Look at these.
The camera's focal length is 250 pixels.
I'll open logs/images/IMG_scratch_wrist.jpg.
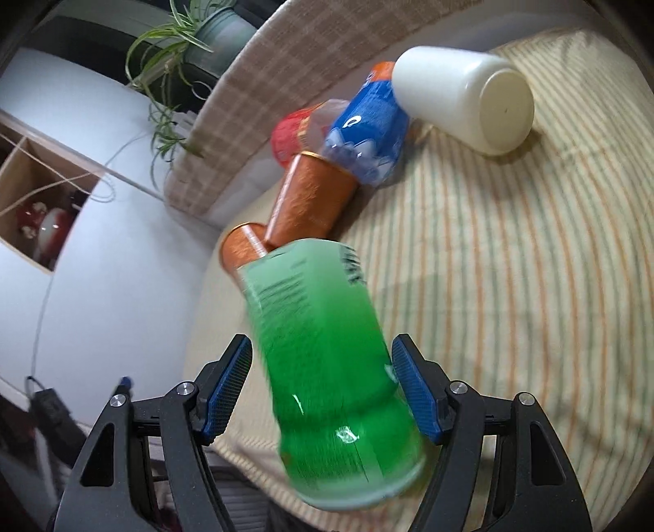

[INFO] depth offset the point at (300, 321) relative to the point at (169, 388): -38.6 centimeters
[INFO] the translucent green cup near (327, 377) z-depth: 9.0 centimeters
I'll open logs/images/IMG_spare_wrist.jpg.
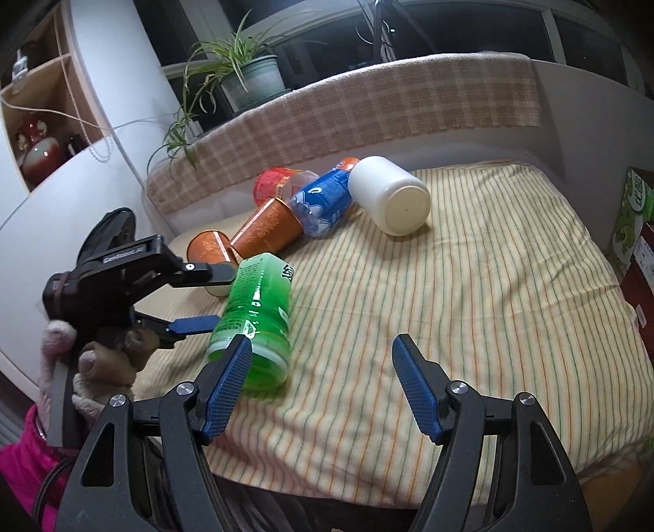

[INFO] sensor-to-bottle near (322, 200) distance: 30.2 centimeters
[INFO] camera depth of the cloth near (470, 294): 18.4 centimeters
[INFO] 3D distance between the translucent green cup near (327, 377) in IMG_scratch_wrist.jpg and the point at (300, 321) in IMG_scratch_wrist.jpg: 2.4 centimeters
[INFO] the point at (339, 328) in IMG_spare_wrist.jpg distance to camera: 21.6 centimeters
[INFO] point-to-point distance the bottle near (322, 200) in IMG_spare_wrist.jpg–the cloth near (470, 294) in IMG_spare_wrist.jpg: 20.1 centimeters
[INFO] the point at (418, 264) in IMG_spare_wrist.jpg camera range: 23.5 centimeters
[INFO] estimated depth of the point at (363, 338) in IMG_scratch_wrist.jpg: 10.0 centimeters
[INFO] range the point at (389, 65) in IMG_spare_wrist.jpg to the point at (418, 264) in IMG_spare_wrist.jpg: 31.2 centimeters
